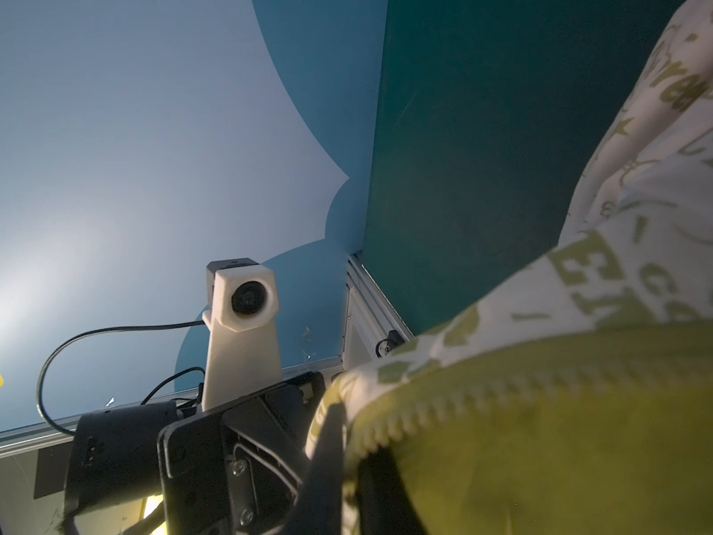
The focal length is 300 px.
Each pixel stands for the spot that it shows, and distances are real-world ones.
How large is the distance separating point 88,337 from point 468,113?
698mm

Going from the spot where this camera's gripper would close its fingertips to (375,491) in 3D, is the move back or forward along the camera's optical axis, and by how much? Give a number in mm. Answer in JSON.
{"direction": "back", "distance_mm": 37}

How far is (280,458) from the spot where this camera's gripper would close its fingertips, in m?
0.050

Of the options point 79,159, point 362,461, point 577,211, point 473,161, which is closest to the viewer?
point 362,461

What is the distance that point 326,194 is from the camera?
57.4 cm

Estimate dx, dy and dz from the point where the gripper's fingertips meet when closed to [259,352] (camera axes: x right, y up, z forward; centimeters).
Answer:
(-5.5, -0.3, 8.7)

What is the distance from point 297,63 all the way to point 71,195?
0.389 m

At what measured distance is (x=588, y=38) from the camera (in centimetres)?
19.9

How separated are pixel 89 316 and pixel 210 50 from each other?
468mm

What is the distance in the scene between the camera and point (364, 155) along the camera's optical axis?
0.561 metres

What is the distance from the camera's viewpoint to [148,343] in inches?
22.99

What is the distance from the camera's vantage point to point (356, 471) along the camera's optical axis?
0.232 feet

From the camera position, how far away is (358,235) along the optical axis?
0.646 metres

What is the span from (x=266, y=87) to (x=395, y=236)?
299 mm

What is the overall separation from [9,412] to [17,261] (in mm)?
306

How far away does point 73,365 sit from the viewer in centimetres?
54.7

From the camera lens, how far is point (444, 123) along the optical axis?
0.339 metres

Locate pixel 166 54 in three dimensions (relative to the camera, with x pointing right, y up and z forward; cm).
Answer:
(-26.3, 27.7, 38.8)

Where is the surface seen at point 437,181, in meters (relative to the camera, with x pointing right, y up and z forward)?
(0.097, 0.099, 0.363)

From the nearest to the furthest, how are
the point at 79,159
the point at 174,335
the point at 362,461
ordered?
1. the point at 362,461
2. the point at 79,159
3. the point at 174,335

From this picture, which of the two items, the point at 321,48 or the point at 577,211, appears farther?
the point at 321,48

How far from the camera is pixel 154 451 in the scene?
7.40 inches

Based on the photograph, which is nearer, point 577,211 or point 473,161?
point 577,211

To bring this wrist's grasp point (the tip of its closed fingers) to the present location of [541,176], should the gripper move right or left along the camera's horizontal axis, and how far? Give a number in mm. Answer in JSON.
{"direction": "right", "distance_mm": 152}

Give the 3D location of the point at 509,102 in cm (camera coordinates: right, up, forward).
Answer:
(13.2, 13.5, 26.0)

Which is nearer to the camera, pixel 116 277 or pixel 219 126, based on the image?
pixel 219 126

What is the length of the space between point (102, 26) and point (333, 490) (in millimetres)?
542
